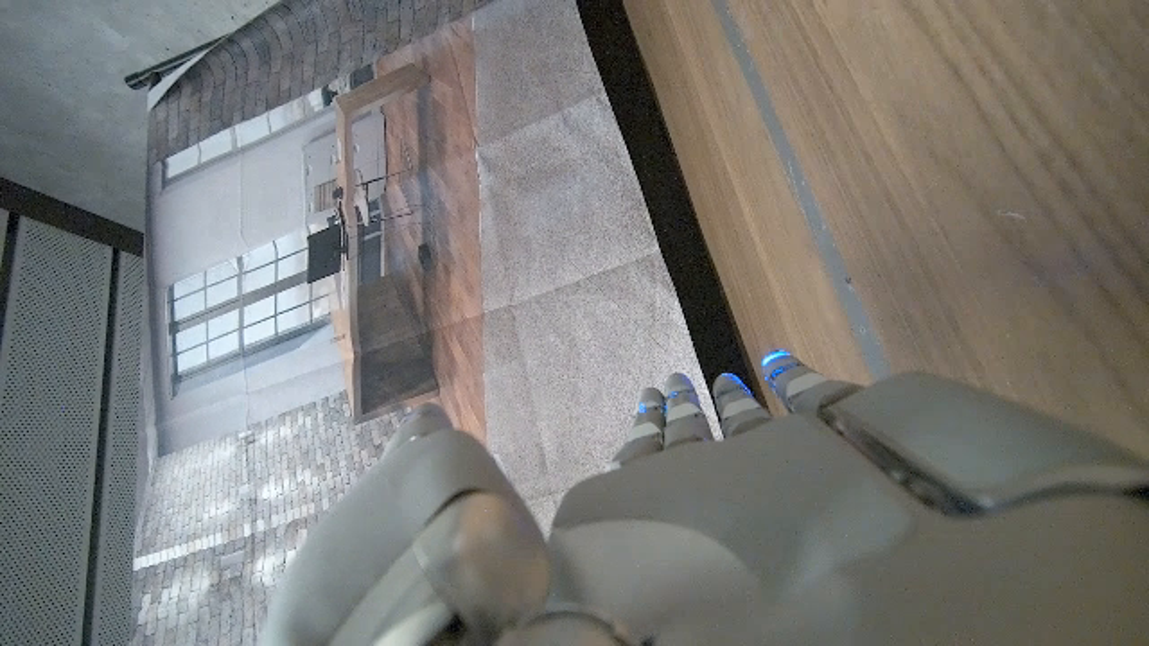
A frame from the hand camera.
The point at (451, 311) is 34.1 centimeters above the work surface.
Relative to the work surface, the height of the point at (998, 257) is 0.0 centimeters.
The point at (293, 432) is 58.7 centimeters above the work surface.
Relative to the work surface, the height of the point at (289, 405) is 59.3 centimeters.
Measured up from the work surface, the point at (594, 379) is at 17.7 centimeters.
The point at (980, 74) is 0.0 centimeters above the work surface.
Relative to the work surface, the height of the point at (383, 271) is 43.2 centimeters.
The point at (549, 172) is 17.1 centimeters above the work surface.
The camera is 12.5 centimeters above the work surface.
